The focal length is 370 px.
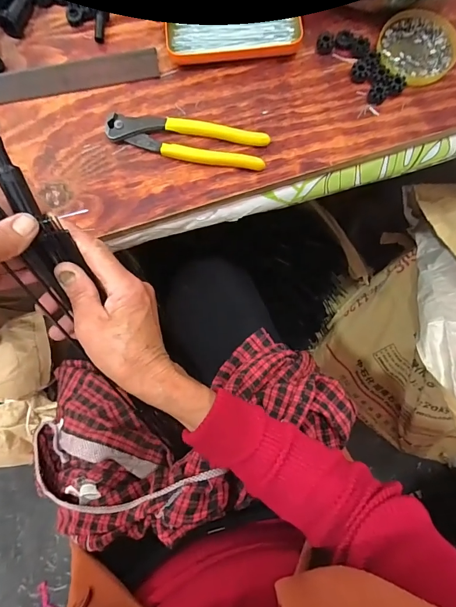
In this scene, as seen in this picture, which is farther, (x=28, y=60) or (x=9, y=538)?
(x=9, y=538)

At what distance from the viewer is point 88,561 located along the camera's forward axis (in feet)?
1.345

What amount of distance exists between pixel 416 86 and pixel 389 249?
2.331 feet

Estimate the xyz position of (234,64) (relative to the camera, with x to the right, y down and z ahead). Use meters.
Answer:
(0.007, -0.268, 0.420)

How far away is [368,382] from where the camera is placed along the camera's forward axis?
0.958m

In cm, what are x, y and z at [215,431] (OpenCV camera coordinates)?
(-1.0, 10.4, 29.8)

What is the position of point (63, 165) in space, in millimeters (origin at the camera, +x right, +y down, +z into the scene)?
(-171, -143, 391)

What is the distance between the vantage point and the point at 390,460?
1021 millimetres

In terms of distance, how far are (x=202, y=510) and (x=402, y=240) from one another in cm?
75.2

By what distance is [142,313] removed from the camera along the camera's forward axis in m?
0.300

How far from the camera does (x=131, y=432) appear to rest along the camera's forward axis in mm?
458

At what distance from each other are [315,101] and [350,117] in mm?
41

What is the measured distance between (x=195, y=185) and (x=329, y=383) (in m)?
0.269

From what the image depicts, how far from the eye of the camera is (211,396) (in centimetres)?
30.2

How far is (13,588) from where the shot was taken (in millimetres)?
987

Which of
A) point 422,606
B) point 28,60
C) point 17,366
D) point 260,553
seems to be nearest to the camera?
point 422,606

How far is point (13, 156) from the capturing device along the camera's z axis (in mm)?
395

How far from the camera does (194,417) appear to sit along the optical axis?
0.969 ft

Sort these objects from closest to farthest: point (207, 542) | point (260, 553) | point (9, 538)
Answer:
point (260, 553) → point (207, 542) → point (9, 538)

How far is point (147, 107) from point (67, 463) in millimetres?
443

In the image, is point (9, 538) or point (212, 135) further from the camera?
point (9, 538)

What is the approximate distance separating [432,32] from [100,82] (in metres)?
0.373

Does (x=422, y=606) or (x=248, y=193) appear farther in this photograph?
(x=248, y=193)
